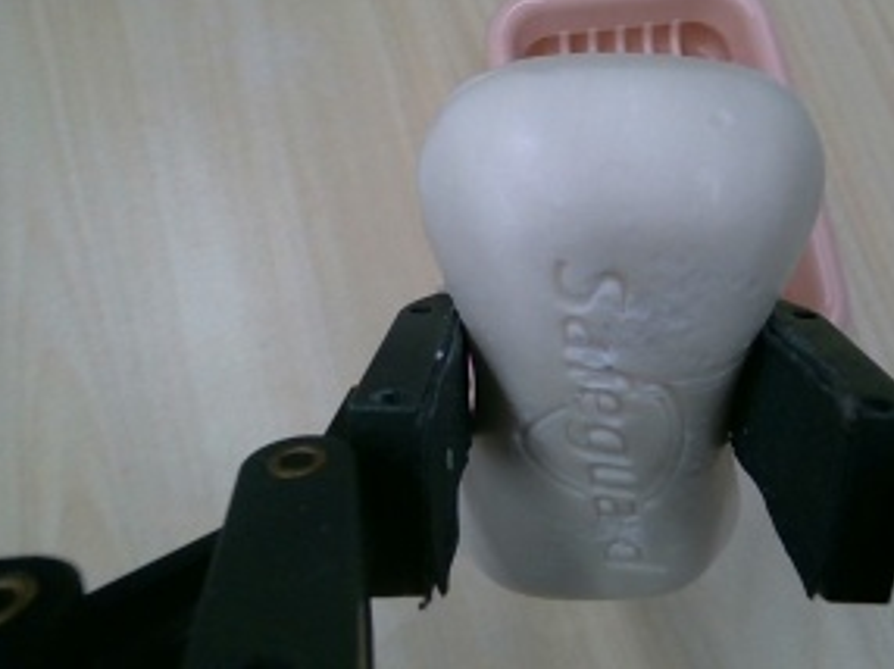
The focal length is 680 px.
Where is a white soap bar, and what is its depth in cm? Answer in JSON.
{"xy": [623, 170], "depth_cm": 7.2}
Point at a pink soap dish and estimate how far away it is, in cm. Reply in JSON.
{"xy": [686, 14], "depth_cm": 20.2}
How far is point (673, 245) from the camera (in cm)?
7.3
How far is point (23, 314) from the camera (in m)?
0.200
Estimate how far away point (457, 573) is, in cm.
18.7
